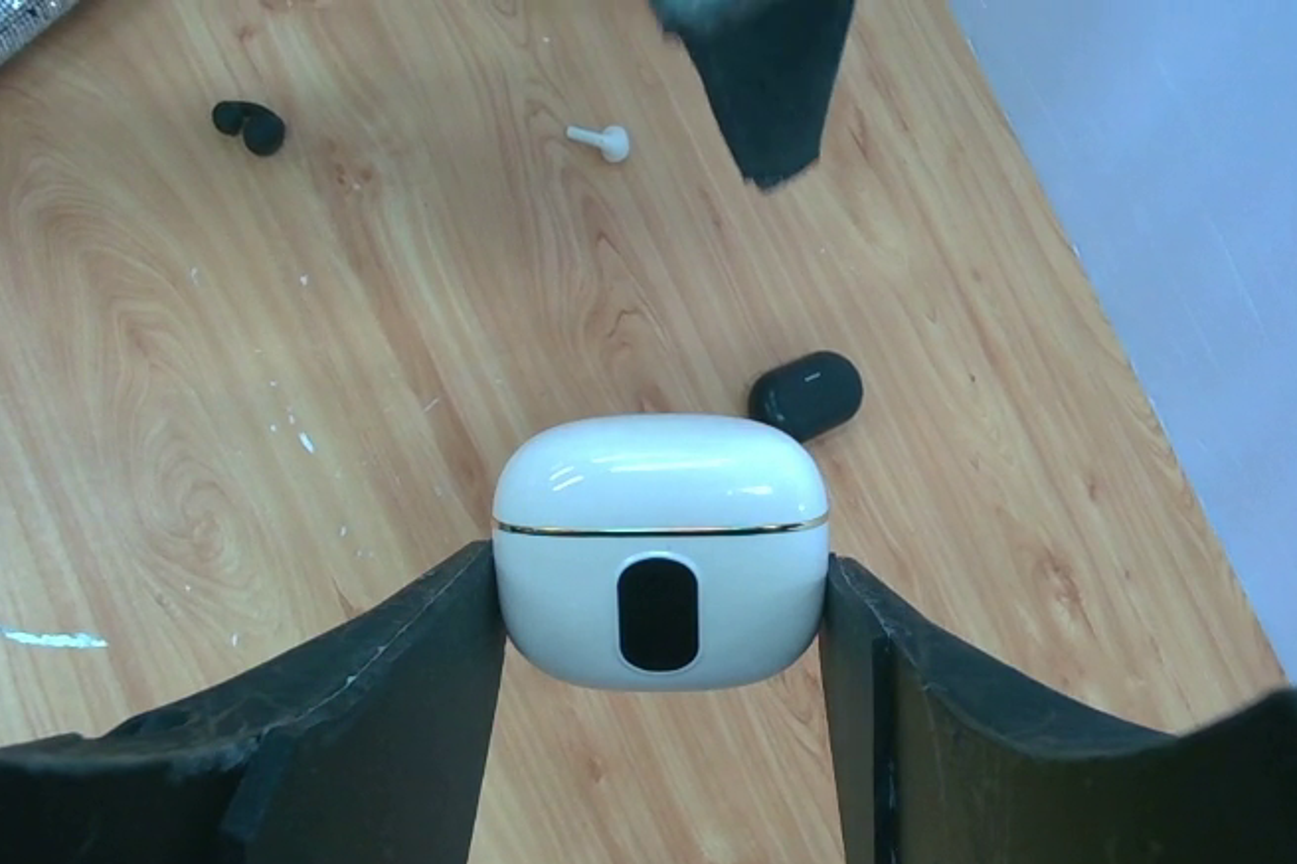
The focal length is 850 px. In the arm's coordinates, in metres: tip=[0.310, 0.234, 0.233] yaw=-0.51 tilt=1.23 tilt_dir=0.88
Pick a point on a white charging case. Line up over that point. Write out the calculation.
White charging case: at (661, 485)
Spot straight below the gripper: (661, 572)
Gap right in the picture ≈ -0.010 m
Gap up in the picture ≈ 0.008 m
Picture right, in the arm's axes = (cos(yaw), sin(yaw)) = (cos(-0.51), sin(-0.51)) = (0.873, -0.488)
Picture up, in the arm's axes = (-sin(yaw), cos(yaw)) = (0.488, 0.873)
Move = gap right × picture right + gap up × picture up = -0.010 × (0.873, -0.488) + 0.008 × (0.488, 0.873) = (-0.005, 0.012) m
Target = tip + move = (0.310, 0.234) + (-0.005, 0.012) = (0.305, 0.246) m
Length of the move = √((-0.005)² + 0.012²) = 0.013 m
Lined up before the move (within 0.02 m)? 0.013 < 0.02, so yes
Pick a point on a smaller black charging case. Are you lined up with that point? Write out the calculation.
Smaller black charging case: at (805, 394)
Spot straight below the gripper: (661, 572)
Gap right in the picture ≈ 0.159 m
Gap up in the picture ≈ 0.135 m
Picture right, in the arm's axes = (cos(yaw), sin(yaw)) = (cos(-0.51), sin(-0.51)) = (0.873, -0.488)
Picture up, in the arm's axes = (-sin(yaw), cos(yaw)) = (0.488, 0.873)
Move = gap right × picture right + gap up × picture up = 0.159 × (0.873, -0.488) + 0.135 × (0.488, 0.873) = (0.205, 0.040) m
Target = tip + move = (0.310, 0.234) + (0.205, 0.040) = (0.515, 0.274) m
Length of the move = √(0.205² + 0.040²) = 0.209 m
Lined up (within 0.02 m)? 0.209 ≥ 0.02, so no
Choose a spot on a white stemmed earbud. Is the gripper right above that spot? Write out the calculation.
White stemmed earbud: at (602, 143)
Spot straight below the gripper: (661, 572)
Gap right in the picture ≈ 0.054 m, ignoring height (the point only appears left of the landing spot because of the viewpoint)
Gap up in the picture ≈ 0.254 m
Picture right, in the arm's axes = (cos(yaw), sin(yaw)) = (cos(-0.51), sin(-0.51)) = (0.873, -0.488)
Picture up, in the arm's axes = (-sin(yaw), cos(yaw)) = (0.488, 0.873)
Move = gap right × picture right + gap up × picture up = 0.054 × (0.873, -0.488) + 0.254 × (0.488, 0.873) = (0.171, 0.195) m
Target = tip + move = (0.310, 0.234) + (0.171, 0.195) = (0.481, 0.429) m
Length of the move = √(0.171² + 0.195²) = 0.259 m
Lined up (within 0.02 m)? 0.259 ≥ 0.02, so no
